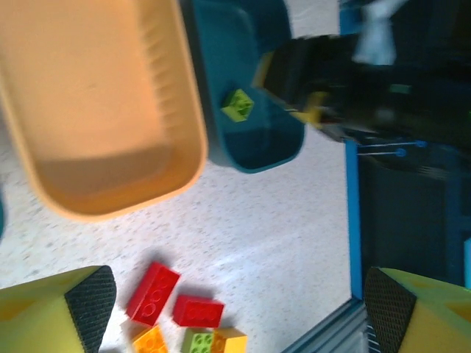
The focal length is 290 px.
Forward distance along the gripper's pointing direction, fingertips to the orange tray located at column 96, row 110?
About 22.1 centimeters.
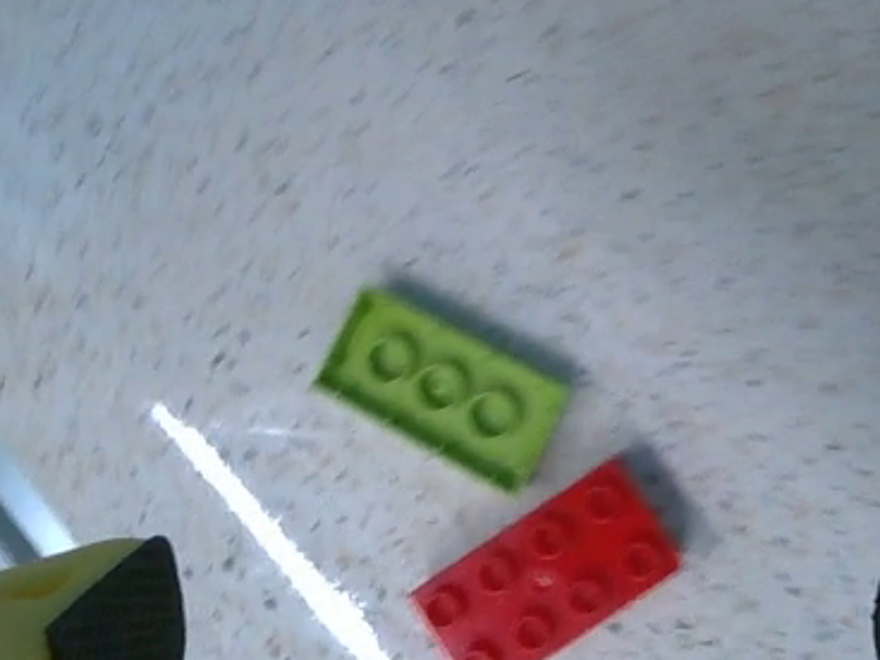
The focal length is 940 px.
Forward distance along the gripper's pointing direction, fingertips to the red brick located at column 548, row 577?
About 10.2 centimeters.
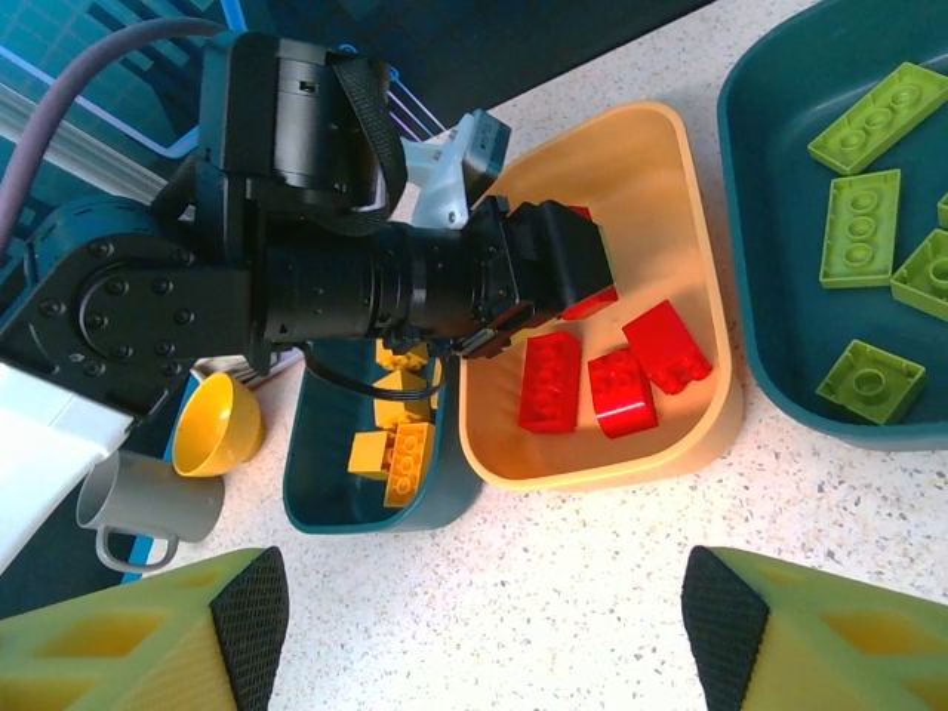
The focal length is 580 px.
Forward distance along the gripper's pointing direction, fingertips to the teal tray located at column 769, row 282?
About 22.4 centimeters.
